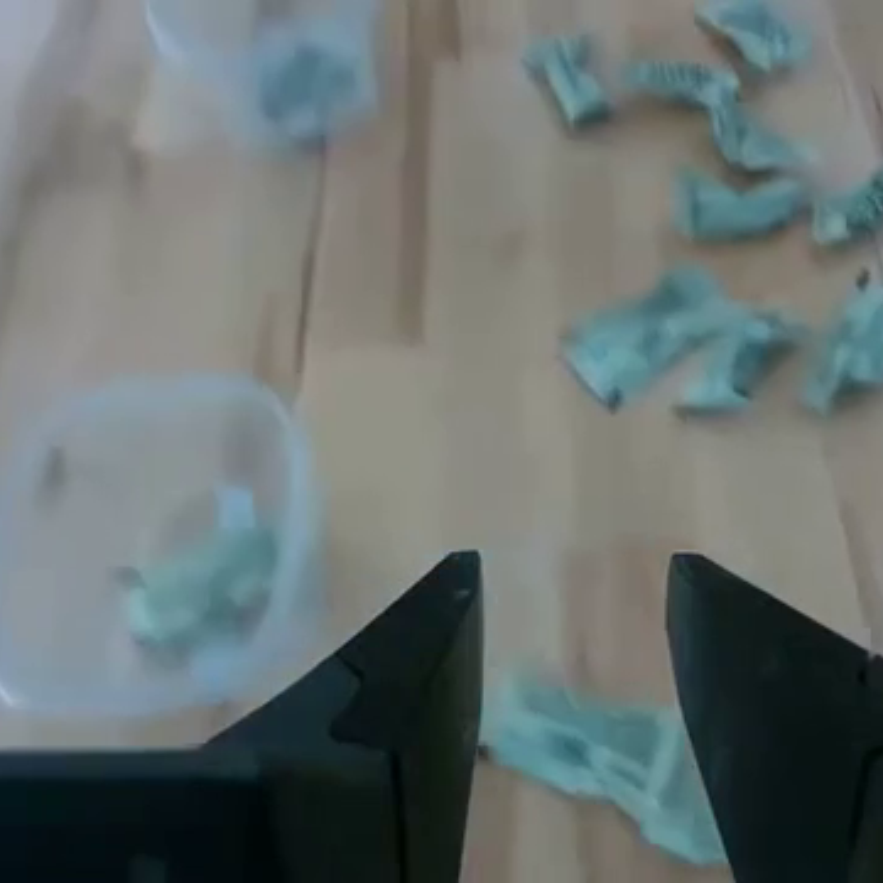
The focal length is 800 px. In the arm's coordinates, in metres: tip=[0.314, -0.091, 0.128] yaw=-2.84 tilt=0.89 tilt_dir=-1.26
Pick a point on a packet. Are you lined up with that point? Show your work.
Packet: at (577, 737)
Where the gripper would land if it went straight down: (551, 751)
Gap right in the image ≈ 0.007 m
Gap up in the image ≈ 0.003 m
Image right, in the arm's axes = (cos(yaw), sin(yaw)) = (cos(-2.84), sin(-2.84)) = (-0.955, -0.297)
Image up, in the arm's axes = (-sin(yaw), cos(yaw)) = (0.297, -0.955)
Move = gap right × image right + gap up × image up = 0.007 × (-0.955, -0.297) + 0.003 × (0.297, -0.955) = (-0.006, -0.005) m
Target = tip + move = (0.314, -0.091) + (-0.006, -0.005) = (0.308, -0.096) m
Length of the move = √((-0.006)² + (-0.005)²) = 0.008 m
Lined up (within 0.02 m)? 0.008 < 0.02, so yes
